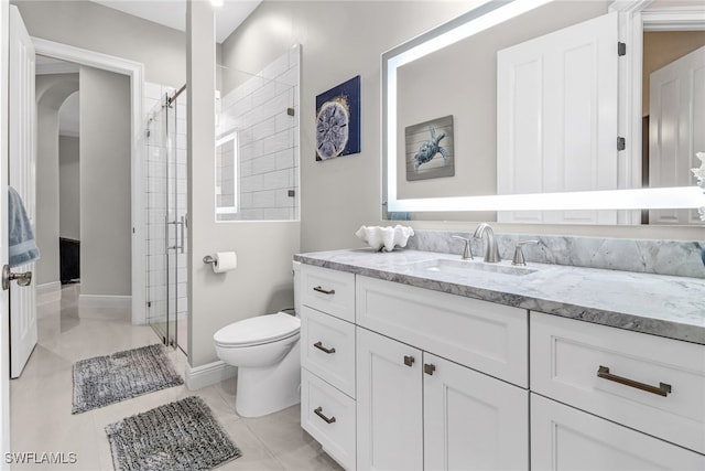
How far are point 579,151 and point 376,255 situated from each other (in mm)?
890

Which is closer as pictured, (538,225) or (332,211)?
(538,225)

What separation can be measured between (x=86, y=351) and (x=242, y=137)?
202 cm

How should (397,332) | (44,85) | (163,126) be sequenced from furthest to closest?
1. (44,85)
2. (163,126)
3. (397,332)

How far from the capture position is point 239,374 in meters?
1.95

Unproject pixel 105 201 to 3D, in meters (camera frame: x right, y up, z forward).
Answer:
(-2.66, 0.37, 3.91)

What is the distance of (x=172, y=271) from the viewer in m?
3.10

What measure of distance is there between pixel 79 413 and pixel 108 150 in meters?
2.94

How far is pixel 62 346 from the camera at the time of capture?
2.85 meters

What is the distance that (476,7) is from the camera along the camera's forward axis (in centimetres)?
160

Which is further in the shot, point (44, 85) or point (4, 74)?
point (44, 85)

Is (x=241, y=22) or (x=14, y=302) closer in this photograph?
(x=14, y=302)

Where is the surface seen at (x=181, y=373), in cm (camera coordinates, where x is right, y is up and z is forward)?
(-114, -91, 242)

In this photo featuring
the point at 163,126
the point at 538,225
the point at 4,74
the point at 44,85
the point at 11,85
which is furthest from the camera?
the point at 44,85

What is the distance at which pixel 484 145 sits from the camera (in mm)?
1618

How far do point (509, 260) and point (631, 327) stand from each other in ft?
2.67

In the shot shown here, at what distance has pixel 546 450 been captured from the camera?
0.81 metres

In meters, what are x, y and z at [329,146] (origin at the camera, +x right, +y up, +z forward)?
(-0.15, 0.58, 2.38)

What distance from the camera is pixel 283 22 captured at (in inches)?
112

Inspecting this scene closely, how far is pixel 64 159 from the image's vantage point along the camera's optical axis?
6.62 m

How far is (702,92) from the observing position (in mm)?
1091

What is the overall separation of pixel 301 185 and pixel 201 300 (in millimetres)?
1045

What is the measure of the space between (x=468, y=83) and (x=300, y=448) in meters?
1.84
